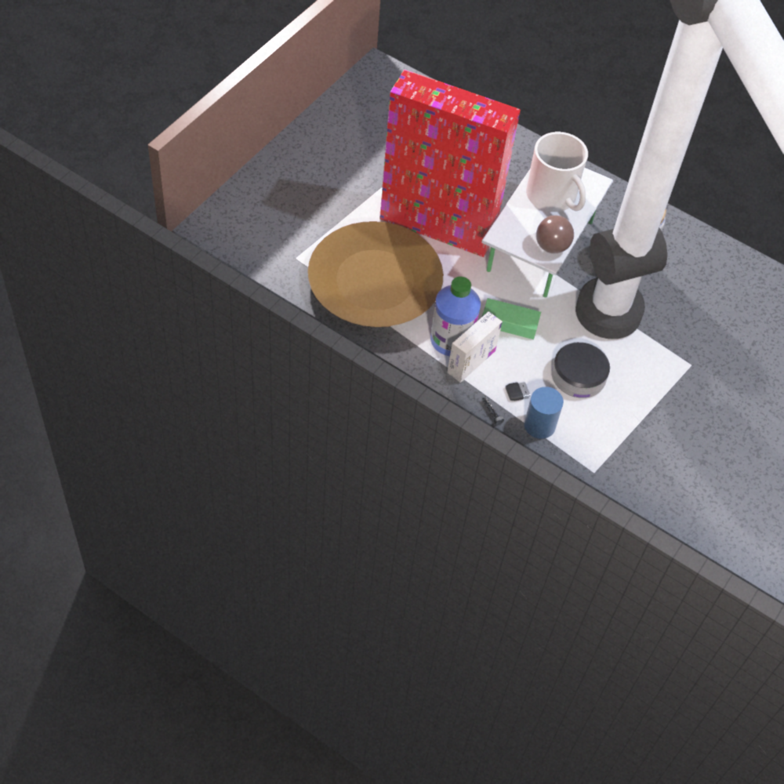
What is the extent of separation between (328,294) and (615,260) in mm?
449

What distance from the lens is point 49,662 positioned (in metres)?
2.48

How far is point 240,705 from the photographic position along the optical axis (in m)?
2.45

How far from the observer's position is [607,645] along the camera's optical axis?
1.52m

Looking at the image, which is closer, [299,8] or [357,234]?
[357,234]

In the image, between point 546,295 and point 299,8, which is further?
point 299,8

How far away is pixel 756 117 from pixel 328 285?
5.925 feet

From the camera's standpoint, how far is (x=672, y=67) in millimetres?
1646

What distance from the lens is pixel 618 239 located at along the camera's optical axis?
1915mm

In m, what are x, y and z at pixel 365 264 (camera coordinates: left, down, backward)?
(0.042, -0.204, -2.108)

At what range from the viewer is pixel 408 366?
2006 millimetres

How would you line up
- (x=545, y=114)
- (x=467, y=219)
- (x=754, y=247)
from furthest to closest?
(x=545, y=114) → (x=754, y=247) → (x=467, y=219)

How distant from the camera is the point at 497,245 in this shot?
2035mm

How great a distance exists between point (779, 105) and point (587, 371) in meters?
0.60

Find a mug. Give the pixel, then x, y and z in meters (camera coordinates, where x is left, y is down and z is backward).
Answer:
[555, 182], at (-0.251, -0.323, -2.027)

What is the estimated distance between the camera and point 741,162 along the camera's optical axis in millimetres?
3338

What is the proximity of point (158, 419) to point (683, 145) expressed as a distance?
0.81 metres

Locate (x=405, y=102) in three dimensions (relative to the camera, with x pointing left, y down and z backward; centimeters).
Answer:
(-2.0, -42.7, -194.1)

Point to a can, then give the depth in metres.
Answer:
[580, 369], 1.980 metres
